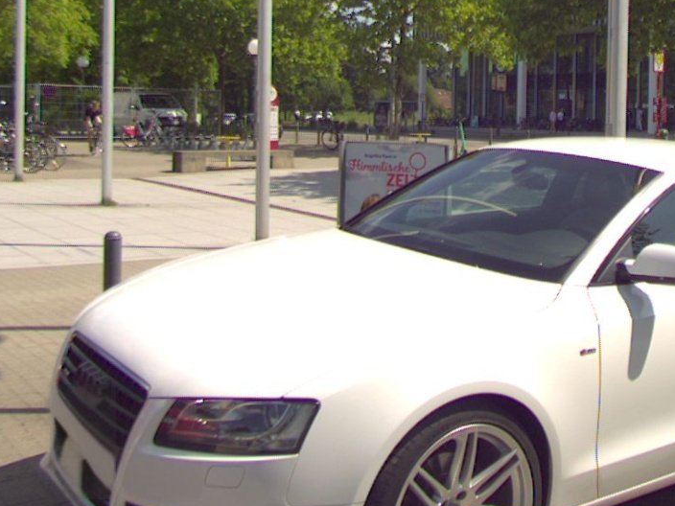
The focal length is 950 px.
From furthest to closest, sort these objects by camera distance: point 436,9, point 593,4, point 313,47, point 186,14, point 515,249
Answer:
point 313,47
point 186,14
point 436,9
point 593,4
point 515,249

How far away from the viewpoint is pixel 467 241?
15.8 feet

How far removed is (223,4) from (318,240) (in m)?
34.5

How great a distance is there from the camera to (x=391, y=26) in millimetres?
28878

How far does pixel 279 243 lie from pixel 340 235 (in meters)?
0.25

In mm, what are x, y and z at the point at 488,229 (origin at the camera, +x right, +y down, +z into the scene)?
(777, -112, 4817)

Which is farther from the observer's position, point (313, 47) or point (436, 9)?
point (313, 47)

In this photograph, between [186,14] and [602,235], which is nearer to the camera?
[602,235]

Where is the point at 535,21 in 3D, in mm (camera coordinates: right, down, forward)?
(4127, -4602, 19123)

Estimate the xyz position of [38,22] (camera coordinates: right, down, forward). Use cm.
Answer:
(-686, -517, 2268)

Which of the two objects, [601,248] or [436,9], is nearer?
[601,248]

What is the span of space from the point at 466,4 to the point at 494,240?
24954 millimetres

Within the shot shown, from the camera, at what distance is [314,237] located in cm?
399

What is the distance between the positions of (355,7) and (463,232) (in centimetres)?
2608

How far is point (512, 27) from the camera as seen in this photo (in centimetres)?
1900

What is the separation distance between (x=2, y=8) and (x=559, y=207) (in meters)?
21.1

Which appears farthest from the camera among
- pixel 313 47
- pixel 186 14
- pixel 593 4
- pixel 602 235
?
pixel 313 47

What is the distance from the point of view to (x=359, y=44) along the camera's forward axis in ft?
105

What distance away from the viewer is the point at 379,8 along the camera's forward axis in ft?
93.6

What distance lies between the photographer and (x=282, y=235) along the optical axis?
4066 mm

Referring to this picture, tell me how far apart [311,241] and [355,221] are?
599 mm

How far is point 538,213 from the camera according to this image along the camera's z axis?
4991mm

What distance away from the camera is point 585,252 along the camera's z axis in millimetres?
4845
